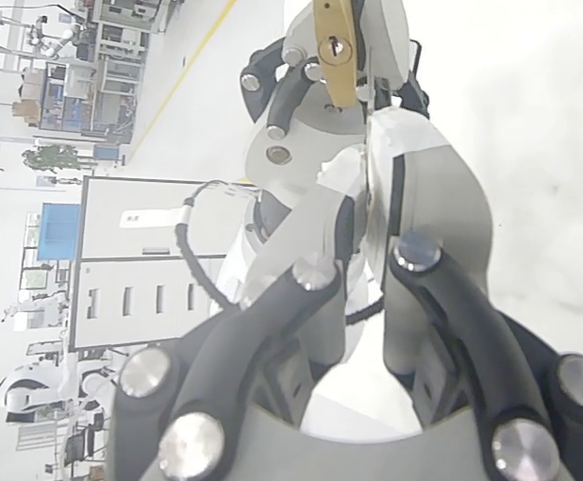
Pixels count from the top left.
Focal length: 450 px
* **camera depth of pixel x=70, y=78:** 17.2 feet.
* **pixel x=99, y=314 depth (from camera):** 6.4 feet.
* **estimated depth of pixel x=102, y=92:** 17.8 feet.
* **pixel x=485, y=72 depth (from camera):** 1.1 feet.
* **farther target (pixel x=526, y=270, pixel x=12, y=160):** Pixel x=12, y=160.
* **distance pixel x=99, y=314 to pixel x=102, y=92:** 14.0 feet.
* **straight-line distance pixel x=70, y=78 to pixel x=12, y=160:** 4.5 feet.
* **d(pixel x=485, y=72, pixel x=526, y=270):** 0.5 feet.
